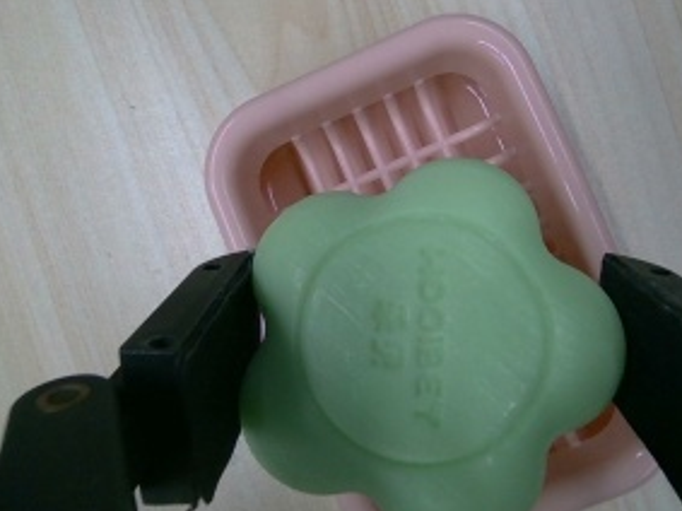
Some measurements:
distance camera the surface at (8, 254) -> 17.5 centimeters
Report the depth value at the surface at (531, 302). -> 7.1 centimeters
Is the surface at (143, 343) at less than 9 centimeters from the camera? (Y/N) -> Y
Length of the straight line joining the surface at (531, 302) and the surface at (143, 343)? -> 5.1 centimeters
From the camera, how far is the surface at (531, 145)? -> 12.1 centimeters
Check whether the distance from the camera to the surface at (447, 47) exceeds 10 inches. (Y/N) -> N
